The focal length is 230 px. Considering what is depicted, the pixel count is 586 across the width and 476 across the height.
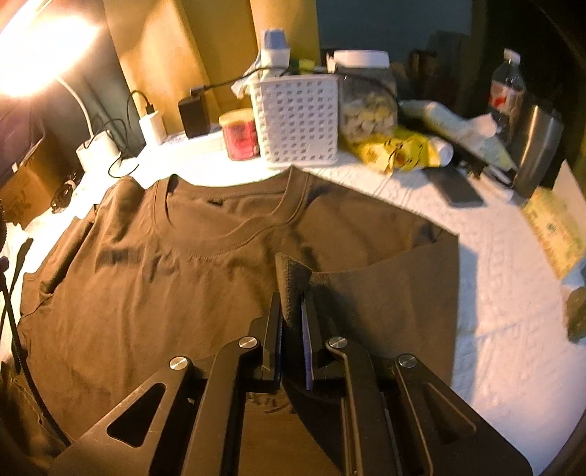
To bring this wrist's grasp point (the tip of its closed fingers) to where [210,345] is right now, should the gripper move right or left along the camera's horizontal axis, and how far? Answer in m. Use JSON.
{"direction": "left", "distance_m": 0.056}

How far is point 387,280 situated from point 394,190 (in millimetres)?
129

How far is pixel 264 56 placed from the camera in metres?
0.207

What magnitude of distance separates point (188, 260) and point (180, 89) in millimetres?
291

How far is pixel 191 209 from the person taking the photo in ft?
0.720

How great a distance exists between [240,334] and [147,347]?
7.7 cm

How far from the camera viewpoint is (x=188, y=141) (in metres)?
0.308

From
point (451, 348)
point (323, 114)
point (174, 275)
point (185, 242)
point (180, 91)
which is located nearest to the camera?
point (451, 348)

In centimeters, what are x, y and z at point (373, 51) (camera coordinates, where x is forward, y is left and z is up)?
(17.0, -9.0, 20.2)

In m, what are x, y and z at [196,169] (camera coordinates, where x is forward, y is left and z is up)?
(0.292, 0.136, 0.098)

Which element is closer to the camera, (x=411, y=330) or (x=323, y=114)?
(x=411, y=330)

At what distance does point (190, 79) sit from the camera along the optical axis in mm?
263

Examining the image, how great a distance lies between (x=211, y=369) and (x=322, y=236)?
0.465 feet

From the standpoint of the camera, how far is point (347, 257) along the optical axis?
6.68 inches

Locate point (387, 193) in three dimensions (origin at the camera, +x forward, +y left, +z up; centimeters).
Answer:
(22.7, -10.6, 4.8)

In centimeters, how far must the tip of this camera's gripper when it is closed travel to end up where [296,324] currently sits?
3.0

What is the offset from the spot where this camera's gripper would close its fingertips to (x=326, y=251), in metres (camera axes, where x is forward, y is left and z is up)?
(0.046, -0.026, 0.025)

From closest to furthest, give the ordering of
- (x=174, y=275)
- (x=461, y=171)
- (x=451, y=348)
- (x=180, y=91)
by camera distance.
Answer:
(x=451, y=348) < (x=174, y=275) < (x=461, y=171) < (x=180, y=91)

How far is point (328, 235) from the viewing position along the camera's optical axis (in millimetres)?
185

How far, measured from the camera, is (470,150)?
0.710ft

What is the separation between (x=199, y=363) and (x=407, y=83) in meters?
0.692

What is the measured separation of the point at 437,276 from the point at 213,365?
154 mm

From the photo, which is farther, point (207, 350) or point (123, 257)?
point (123, 257)

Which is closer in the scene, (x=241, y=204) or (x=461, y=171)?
(x=241, y=204)

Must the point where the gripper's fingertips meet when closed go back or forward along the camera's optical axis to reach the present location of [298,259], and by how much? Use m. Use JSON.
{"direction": "forward", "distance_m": 0.039}

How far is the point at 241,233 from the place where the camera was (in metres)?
0.185

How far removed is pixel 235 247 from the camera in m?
0.179
